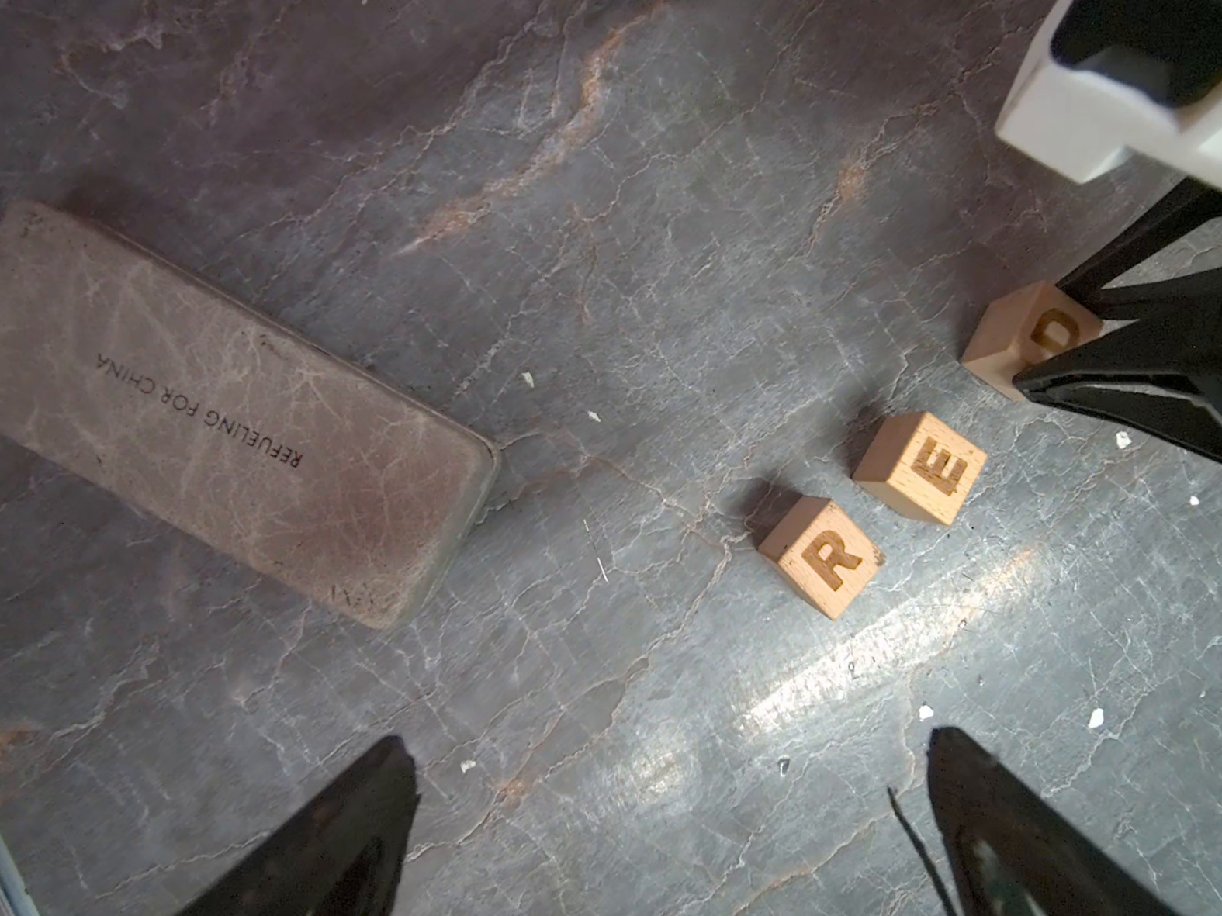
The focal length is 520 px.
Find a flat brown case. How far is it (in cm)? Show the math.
Pixel: (205, 412)
Opposite edges: (159, 518), (263, 317)
Apparent span = sqrt((263 - 159)**2 + (518 - 317)**2) = 226 px
Physical span ~ 6.8 cm
Depth = focal length * physical span / apparent span = 520 * 6.8 / 226 = 15.6 cm
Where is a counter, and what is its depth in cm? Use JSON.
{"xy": [576, 241], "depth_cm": 21.2}
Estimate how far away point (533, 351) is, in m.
0.210
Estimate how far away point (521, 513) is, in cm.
20.9
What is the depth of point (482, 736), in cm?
20.7
